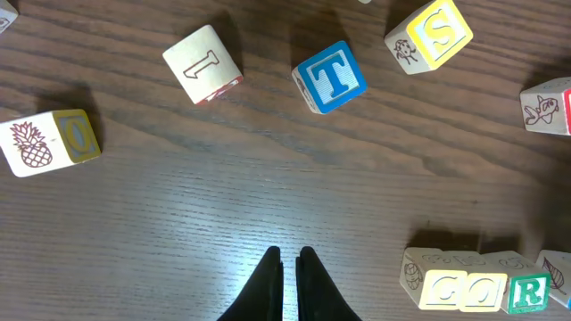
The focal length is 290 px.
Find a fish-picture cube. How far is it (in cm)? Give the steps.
Location: (549, 105)
Endpoints: (545, 82), (545, 133)
Apparent size = 133 - 82 = 51 px
Physical size ~ 3.4 cm
Depth = focal length * physical size / apparent size = 290 * 3.4 / 51 = 19.3 cm
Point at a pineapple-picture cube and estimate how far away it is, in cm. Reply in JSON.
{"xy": [49, 142], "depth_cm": 15.0}
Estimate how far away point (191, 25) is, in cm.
17.3
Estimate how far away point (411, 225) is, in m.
0.21
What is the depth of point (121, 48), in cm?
17.2
